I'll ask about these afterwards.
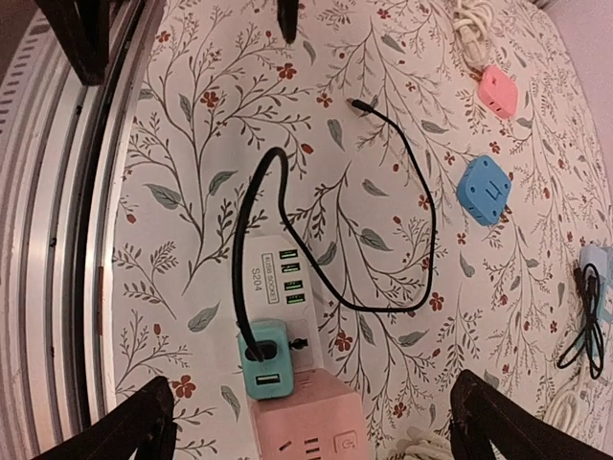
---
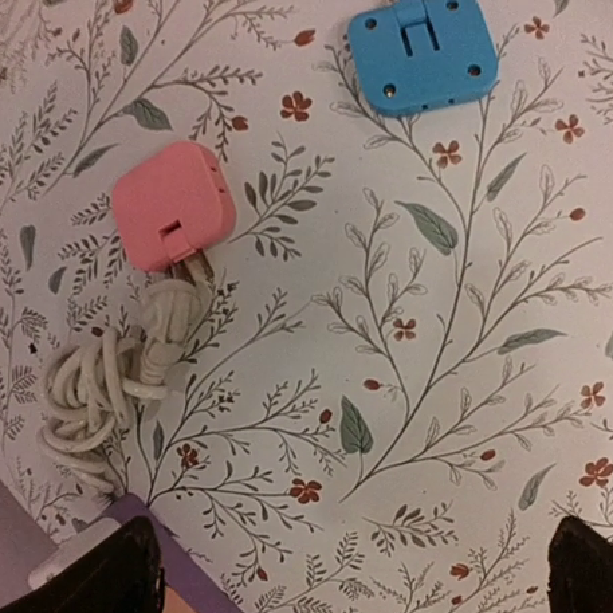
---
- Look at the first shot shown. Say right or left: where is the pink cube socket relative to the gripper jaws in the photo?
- right
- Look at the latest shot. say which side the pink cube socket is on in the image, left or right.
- left
